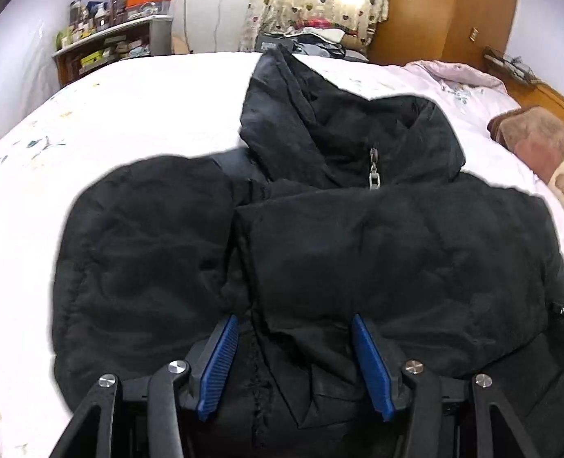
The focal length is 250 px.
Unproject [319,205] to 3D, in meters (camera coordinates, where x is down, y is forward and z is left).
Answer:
(-0.012, 0.128, -0.019)

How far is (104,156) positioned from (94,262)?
0.20m

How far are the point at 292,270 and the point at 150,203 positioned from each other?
0.08 meters

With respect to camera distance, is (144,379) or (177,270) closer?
(144,379)

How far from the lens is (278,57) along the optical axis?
27.8 centimetres

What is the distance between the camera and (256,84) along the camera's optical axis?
0.25 metres

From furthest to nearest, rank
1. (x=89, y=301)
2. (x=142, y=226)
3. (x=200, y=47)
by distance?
(x=200, y=47) > (x=142, y=226) > (x=89, y=301)

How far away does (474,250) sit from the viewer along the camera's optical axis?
116mm

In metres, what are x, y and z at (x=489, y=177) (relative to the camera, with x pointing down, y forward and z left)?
(-0.104, 0.327, -0.365)

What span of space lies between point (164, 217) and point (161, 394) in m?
0.09

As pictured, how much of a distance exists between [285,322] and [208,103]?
1.175 ft

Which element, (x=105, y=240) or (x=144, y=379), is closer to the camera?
(x=144, y=379)

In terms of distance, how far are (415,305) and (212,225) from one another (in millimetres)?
109

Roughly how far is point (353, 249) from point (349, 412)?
77 millimetres

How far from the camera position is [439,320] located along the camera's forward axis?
10.2 cm

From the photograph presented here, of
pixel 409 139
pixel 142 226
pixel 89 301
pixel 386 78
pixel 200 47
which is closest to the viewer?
pixel 89 301

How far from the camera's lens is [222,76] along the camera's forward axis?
46.9cm

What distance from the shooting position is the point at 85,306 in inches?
3.52

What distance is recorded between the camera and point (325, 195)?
0.433ft

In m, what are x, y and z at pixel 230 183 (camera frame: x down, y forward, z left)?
(-0.026, 0.139, 0.029)

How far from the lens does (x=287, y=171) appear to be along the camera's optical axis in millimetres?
194

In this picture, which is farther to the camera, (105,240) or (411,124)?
(411,124)

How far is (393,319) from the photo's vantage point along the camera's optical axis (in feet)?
0.36
